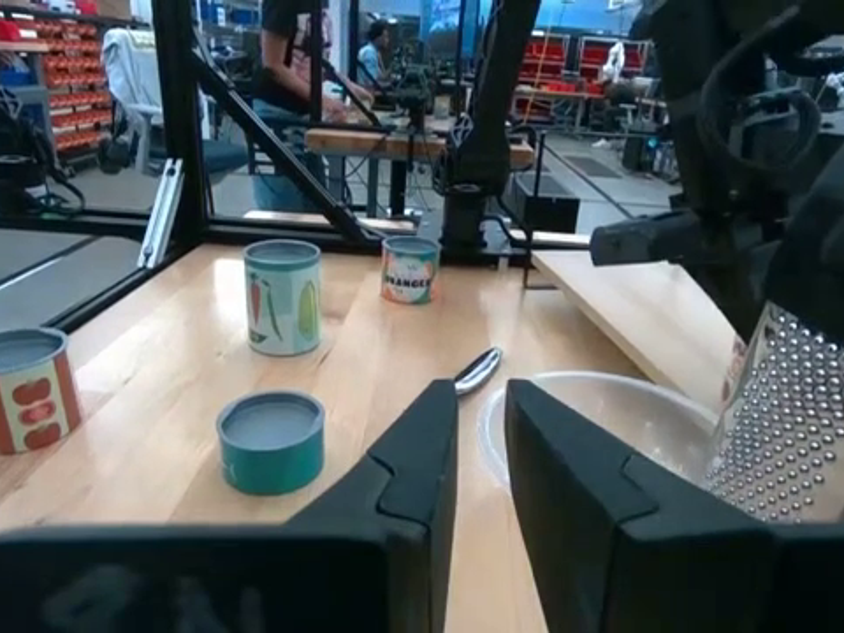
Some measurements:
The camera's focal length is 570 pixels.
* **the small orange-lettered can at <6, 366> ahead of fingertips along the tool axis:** 22.5 centimetres
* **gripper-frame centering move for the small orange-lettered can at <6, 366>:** left by 27.9 centimetres / down by 10.0 centimetres
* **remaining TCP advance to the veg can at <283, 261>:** 36.0 centimetres
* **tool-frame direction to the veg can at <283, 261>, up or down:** down
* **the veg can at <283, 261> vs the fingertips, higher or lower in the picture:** higher
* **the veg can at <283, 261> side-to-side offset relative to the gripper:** left by 13.3 centimetres
